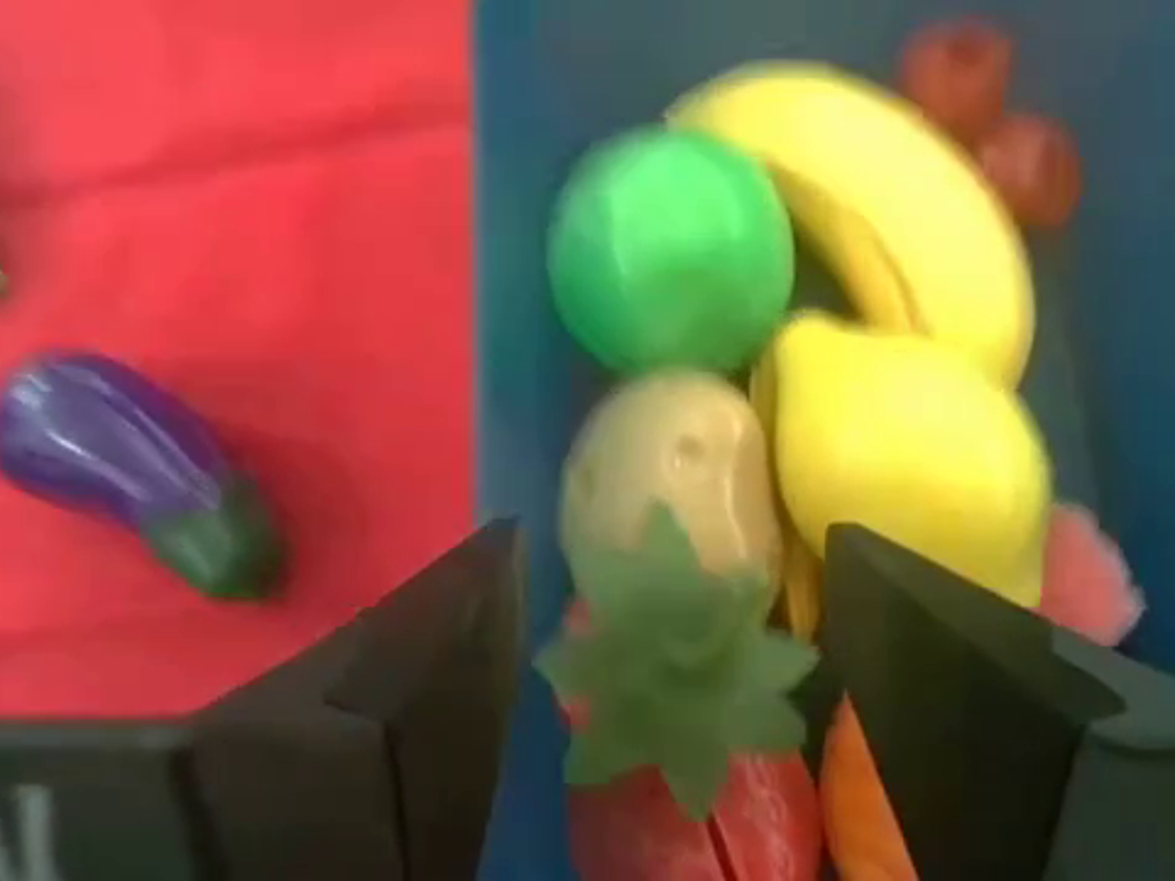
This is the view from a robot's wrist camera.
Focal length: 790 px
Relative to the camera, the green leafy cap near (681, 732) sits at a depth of 111 millimetres.
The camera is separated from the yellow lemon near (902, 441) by 132 millimetres.
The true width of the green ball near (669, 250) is 48 millimetres.
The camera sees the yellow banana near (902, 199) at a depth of 152 millimetres.
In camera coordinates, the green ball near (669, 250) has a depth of 144 millimetres.
